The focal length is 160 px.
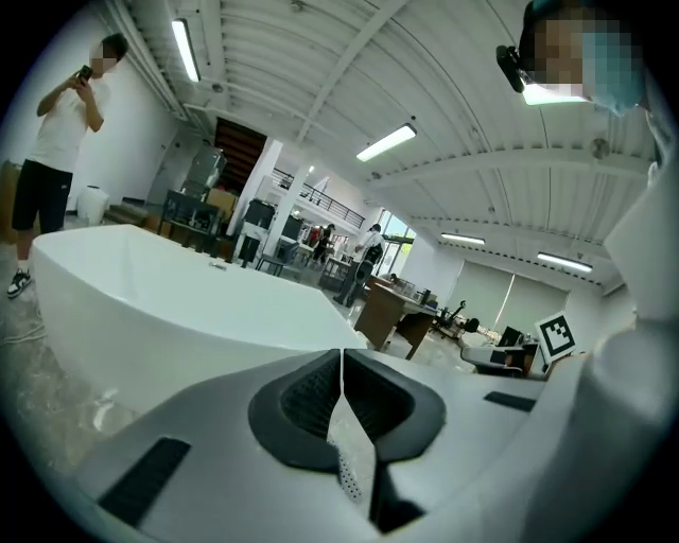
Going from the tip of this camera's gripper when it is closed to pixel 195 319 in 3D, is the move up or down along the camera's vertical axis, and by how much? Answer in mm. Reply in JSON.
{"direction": "down", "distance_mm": 86}

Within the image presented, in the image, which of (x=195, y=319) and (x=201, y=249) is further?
(x=201, y=249)

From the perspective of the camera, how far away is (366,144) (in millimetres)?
2369

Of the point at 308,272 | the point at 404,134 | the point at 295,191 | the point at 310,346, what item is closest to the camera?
the point at 310,346

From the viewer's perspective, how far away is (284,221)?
3062 millimetres

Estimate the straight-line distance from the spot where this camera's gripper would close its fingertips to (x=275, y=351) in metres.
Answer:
0.413

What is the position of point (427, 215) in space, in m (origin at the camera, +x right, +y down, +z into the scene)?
(2.371, -1.496, 3.987)

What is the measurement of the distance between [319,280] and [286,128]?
135.28 inches

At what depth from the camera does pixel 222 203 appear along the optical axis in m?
2.484

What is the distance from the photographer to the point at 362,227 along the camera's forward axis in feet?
17.717

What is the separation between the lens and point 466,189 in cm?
223.0

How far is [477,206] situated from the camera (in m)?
2.448

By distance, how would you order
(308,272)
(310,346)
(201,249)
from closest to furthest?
(310,346), (201,249), (308,272)

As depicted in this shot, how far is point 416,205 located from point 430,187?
3.317 feet

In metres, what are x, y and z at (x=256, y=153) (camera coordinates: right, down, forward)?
(-2.050, -2.826, 3.092)

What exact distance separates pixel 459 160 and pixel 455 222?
2121 mm

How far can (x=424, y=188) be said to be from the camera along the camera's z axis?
287.4cm

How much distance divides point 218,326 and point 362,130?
300.6 cm

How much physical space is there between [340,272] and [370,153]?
2557mm

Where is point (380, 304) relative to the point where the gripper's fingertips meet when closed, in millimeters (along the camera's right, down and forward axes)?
(401, 314, 1511)

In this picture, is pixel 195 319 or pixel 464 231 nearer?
pixel 195 319

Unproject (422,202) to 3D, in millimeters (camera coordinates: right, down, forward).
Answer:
(1963, -1635, 3437)

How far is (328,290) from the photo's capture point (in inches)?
151.99

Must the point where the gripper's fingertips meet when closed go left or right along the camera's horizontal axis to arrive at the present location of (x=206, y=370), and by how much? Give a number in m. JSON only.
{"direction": "left", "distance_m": 0.402}

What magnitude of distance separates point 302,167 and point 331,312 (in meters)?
3.216

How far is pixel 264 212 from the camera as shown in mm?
3077

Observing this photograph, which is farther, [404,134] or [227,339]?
[404,134]
